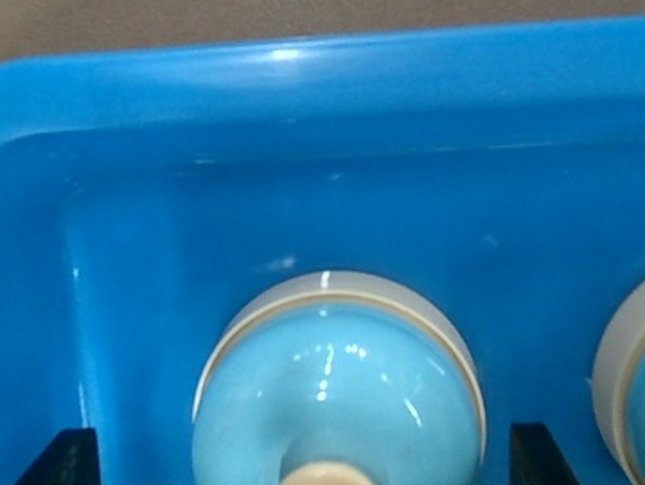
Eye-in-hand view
Query: Locate a pale blue bell and estimate the distance from the camera (inches).
Result: [338, 430], 5 inches
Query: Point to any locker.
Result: Not in this picture.
